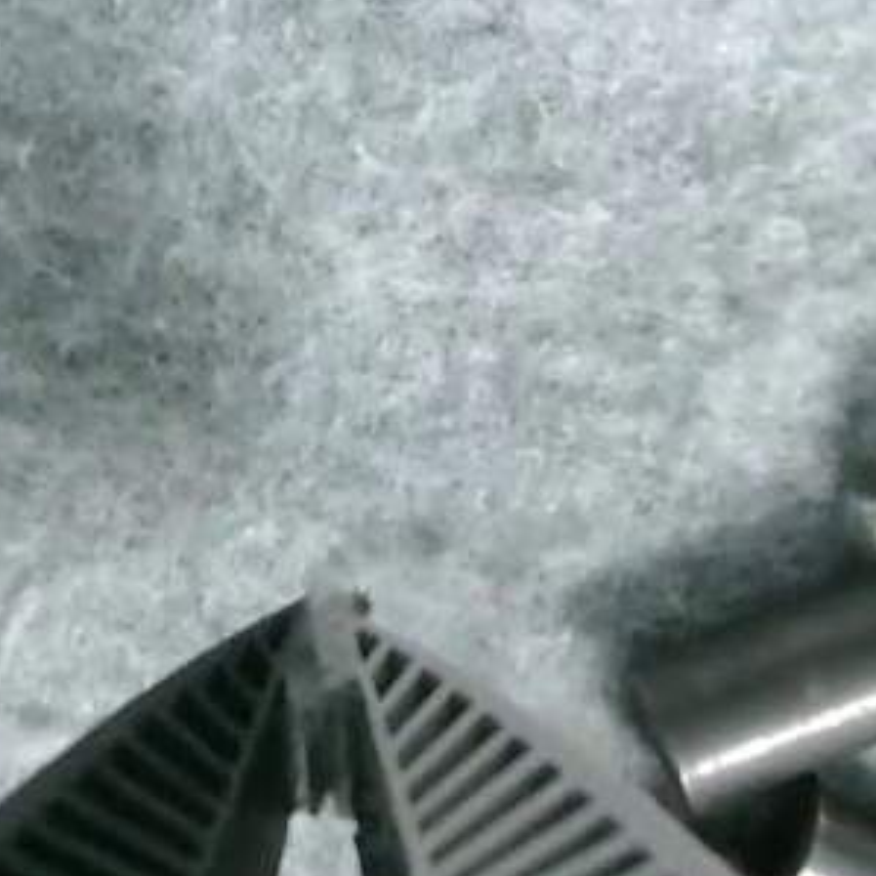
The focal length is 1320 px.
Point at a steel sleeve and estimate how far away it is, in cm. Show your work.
Location: (813, 687)
Endpoints: (774, 604), (835, 756)
Span in pixels = √((835 − 774)² + (756 − 604)²) = 164 px
Physical span ≈ 1.7 cm
Distance = focal length × physical span / span in pixels = 1320 × 1.7 / 164 = 13.7 cm
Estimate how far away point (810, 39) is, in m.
0.145
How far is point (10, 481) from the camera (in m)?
0.148
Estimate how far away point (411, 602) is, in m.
0.151
